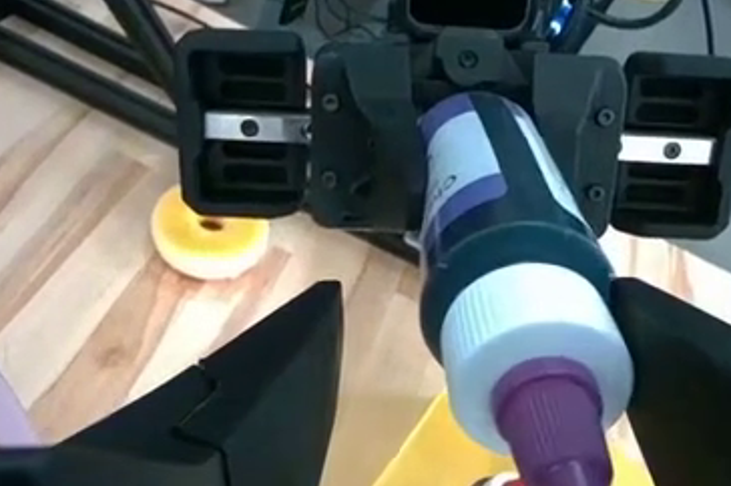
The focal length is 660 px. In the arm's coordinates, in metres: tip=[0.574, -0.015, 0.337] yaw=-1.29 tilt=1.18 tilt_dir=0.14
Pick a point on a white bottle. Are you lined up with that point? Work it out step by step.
White bottle: pixel (497, 229)
Going straight down, the gripper lands at: (490, 315)
Gap right in the image ~ -0.004 m
Gap up in the image ~ 0.006 m
Image right, in the arm's axes = (cos(yaw), sin(yaw)) = (cos(-1.29), sin(-1.29)) = (0.277, -0.961)
Image up, in the arm's axes = (-sin(yaw), cos(yaw)) = (0.961, 0.277)
Move = gap right * image right + gap up * image up = -0.004 * (0.277, -0.961) + 0.006 * (0.961, 0.277) = (0.005, 0.006) m
Goal = tip + move = (0.574, -0.015) + (0.005, 0.006) = (0.579, -0.009) m
Distance to move = sqrt(0.005**2 + 0.006**2) = 0.008 m
Lined up (within 0.02 m)? 0.008 < 0.02, so yes
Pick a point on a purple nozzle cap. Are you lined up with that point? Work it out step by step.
Purple nozzle cap: pixel (563, 448)
Going straight down, the gripper lands at: (490, 315)
Gap right in the image ~ 0.001 m
Gap up in the image ~ -0.029 m
Image right, in the arm's axes = (cos(yaw), sin(yaw)) = (cos(-1.29), sin(-1.29)) = (0.277, -0.961)
Image up, in the arm's axes = (-sin(yaw), cos(yaw)) = (0.961, 0.277)
Move = gap right * image right + gap up * image up = 0.001 * (0.277, -0.961) + (-0.029) * (0.961, 0.277) = (-0.028, -0.009) m
Goal = tip + move = (0.574, -0.015) + (-0.028, -0.009) = (0.546, -0.024) m
Distance to move = sqrt((-0.028)**2 + (-0.009)**2) = 0.029 m
Lined up (within 0.02 m)? 0.029 >= 0.02, so no
